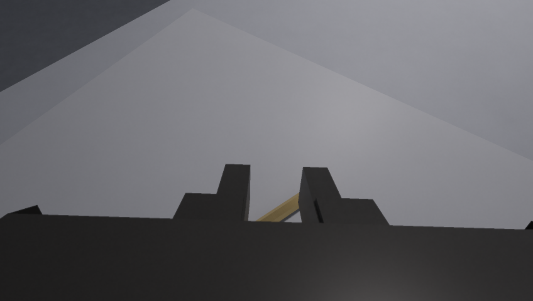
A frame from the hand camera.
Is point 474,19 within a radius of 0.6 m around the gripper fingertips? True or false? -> True.
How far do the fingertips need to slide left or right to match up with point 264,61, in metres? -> 0.006 m left.
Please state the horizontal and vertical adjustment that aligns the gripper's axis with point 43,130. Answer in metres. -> 0.174 m left; 0.002 m up.
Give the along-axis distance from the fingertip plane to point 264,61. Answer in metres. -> 0.134 m.
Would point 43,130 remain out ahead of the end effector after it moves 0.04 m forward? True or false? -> True.
